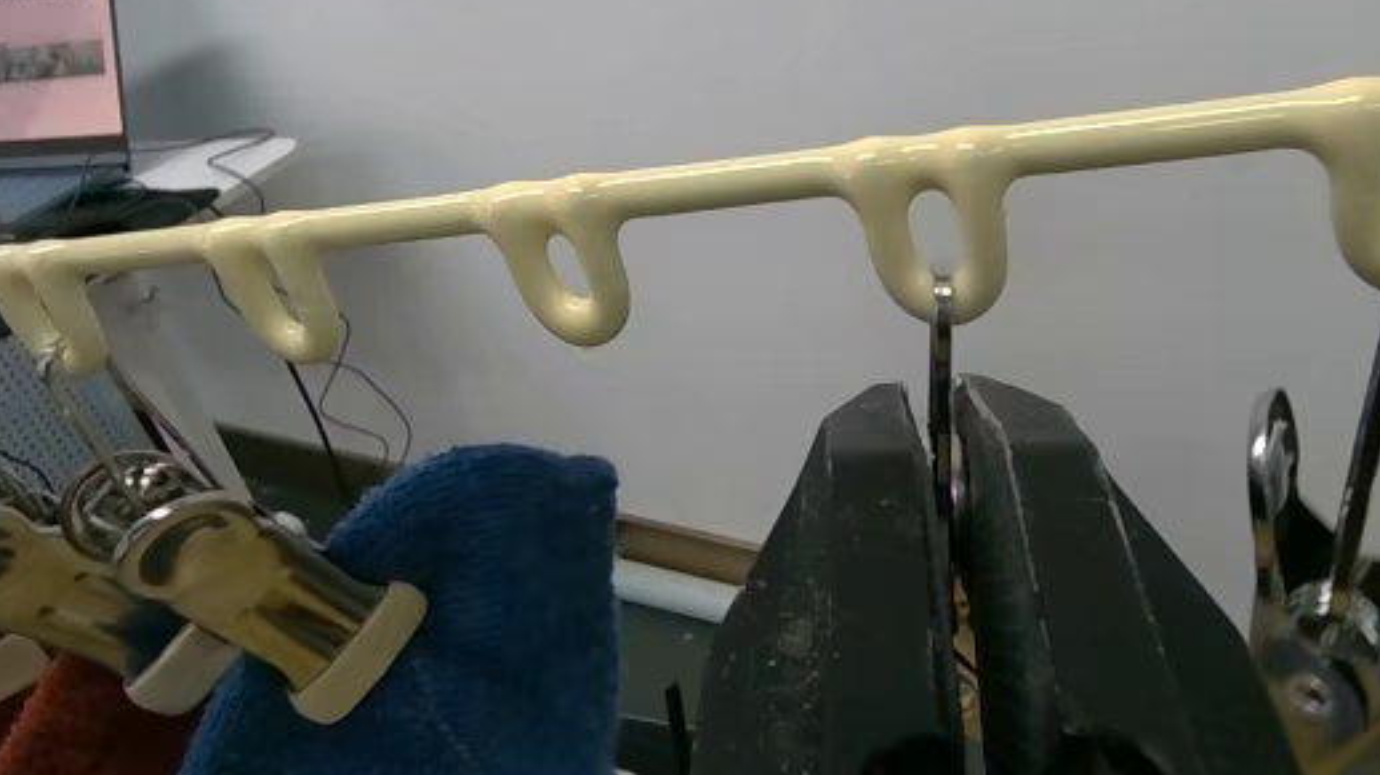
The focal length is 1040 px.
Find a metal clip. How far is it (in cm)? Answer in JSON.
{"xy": [206, 557], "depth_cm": 12.8}
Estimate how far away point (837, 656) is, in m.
0.064
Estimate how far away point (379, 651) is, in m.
0.145
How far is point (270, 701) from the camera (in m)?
0.138
